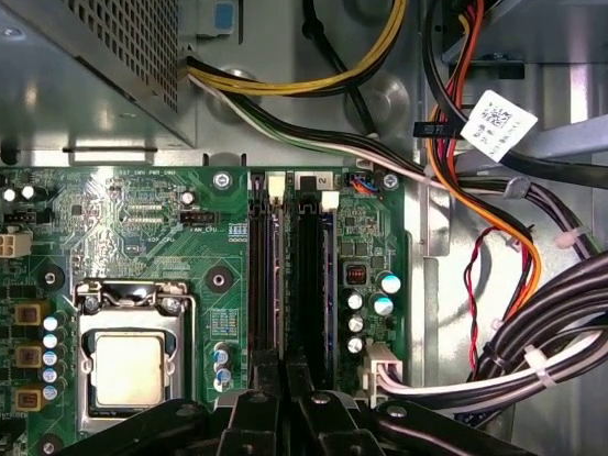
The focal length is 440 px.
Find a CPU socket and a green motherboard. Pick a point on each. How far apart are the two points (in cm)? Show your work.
CPU socket: pixel (137, 363), depth ≈ 18.4 cm
Green motherboard: pixel (78, 297), depth ≈ 18.8 cm
Gap in the image plane ≈ 3.8 cm
Depth gap = 18.8 − 18.4 = 0.4 cm
Straight-line distance = √(gap in the image plane² + depth gap²) = √(3.8² + 0.4²) = 3.8 cm
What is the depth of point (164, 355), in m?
0.184
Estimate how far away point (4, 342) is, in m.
0.191
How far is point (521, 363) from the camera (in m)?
0.125
